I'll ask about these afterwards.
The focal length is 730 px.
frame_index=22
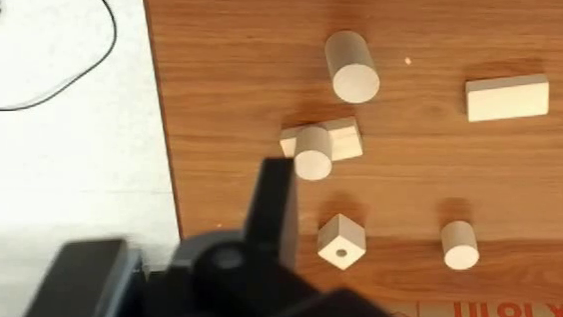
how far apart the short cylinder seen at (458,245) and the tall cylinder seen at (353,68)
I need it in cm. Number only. 20.9
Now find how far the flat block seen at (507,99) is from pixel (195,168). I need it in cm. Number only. 26.0
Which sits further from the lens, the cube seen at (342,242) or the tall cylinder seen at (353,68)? cube
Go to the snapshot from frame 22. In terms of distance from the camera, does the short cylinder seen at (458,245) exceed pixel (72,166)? no
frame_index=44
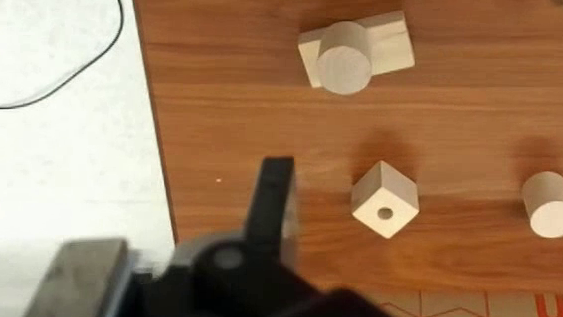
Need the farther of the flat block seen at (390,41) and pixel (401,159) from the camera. pixel (401,159)
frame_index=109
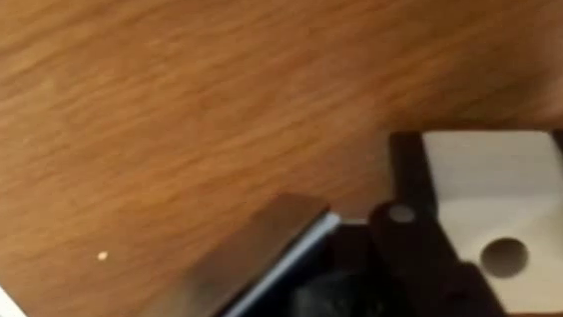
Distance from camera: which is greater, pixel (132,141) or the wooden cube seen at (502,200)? pixel (132,141)
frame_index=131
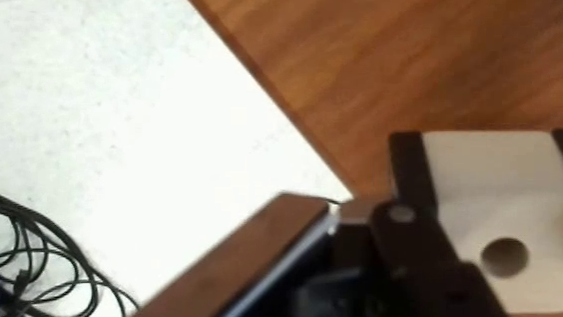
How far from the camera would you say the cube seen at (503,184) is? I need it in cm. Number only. 13.6
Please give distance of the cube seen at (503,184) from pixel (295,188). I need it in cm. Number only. 92.3
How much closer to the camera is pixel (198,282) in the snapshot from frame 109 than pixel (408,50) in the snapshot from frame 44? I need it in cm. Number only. 28.3
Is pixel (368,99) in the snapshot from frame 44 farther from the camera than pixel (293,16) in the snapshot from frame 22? no
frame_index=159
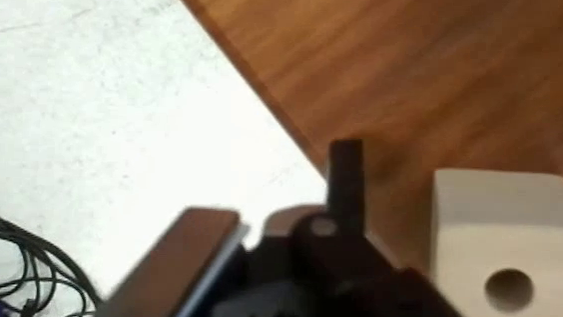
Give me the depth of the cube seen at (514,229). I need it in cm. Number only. 14.5
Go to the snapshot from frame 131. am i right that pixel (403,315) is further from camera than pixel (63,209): no
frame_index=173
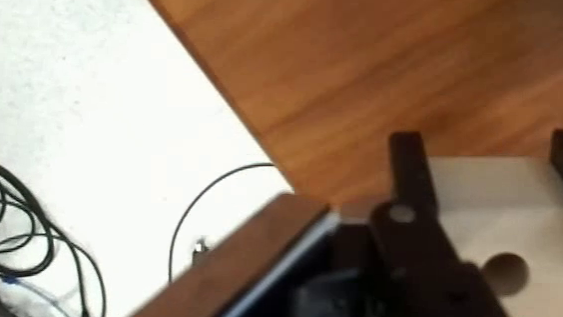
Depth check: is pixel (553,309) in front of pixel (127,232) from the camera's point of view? yes
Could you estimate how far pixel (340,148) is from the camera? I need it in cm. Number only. 20.5
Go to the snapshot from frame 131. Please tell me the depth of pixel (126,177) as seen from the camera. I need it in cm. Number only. 111.8
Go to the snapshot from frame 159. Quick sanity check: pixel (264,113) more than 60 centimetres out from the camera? yes
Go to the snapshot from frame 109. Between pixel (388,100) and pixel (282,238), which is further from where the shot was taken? pixel (388,100)
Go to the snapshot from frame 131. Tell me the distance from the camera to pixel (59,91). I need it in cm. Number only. 110.8
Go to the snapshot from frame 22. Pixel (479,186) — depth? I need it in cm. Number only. 61.0
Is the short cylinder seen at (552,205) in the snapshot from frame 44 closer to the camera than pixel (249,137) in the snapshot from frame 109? no
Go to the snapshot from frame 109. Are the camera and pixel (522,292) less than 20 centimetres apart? yes
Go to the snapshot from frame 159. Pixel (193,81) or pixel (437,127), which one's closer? pixel (437,127)
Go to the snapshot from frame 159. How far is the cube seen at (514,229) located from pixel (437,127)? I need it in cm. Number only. 3.5
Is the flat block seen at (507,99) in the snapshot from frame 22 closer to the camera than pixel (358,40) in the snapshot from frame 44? no
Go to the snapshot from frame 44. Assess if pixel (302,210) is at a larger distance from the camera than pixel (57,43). no
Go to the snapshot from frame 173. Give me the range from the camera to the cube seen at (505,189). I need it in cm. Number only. 14.7
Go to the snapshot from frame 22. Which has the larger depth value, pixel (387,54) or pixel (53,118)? pixel (53,118)
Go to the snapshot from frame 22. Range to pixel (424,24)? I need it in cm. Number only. 52.1
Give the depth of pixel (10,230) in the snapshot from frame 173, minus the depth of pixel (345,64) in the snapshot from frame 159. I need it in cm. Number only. 103.9
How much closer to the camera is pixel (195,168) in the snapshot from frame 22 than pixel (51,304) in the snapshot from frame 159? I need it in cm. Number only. 57.4
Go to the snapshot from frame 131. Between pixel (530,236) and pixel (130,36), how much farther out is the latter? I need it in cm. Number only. 90.6
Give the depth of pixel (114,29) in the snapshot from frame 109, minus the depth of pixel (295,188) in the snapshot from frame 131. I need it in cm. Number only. -87.8
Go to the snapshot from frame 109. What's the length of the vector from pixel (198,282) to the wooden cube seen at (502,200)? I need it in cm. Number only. 5.7
